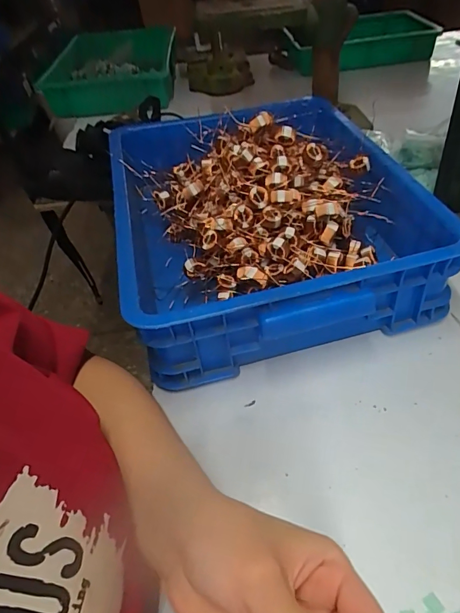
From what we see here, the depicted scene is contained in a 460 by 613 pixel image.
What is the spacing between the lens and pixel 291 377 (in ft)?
1.299

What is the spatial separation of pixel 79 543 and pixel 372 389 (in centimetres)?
27.6

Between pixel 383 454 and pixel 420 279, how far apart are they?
0.165 metres

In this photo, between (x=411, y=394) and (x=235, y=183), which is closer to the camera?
(x=411, y=394)

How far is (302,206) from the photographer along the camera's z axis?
45.7 centimetres

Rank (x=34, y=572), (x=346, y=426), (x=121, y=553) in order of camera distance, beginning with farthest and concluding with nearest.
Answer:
(x=346, y=426)
(x=121, y=553)
(x=34, y=572)

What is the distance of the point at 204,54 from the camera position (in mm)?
1113

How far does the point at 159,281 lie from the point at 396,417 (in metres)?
0.312

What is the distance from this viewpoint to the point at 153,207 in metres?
0.610

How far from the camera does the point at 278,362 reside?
411 mm

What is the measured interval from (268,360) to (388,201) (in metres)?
0.230

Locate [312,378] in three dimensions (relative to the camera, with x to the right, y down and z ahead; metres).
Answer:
(0.083, 0.072, 0.390)

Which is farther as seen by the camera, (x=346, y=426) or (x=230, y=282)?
(x=230, y=282)

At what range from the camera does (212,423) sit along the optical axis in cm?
36.8

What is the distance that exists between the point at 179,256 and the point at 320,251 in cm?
18.2

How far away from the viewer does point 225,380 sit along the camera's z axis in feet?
1.310

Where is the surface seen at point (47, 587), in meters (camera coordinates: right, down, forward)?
(-0.076, 0.118, 0.169)

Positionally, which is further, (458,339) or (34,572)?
(458,339)

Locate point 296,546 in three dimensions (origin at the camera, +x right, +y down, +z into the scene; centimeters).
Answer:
(3.3, 11.8, 18.7)

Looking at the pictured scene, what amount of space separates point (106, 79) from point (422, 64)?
0.808 meters

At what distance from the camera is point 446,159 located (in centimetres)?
49.7

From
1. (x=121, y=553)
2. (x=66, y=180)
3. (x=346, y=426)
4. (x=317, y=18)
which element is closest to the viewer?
(x=121, y=553)

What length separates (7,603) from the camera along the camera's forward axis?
16.1cm
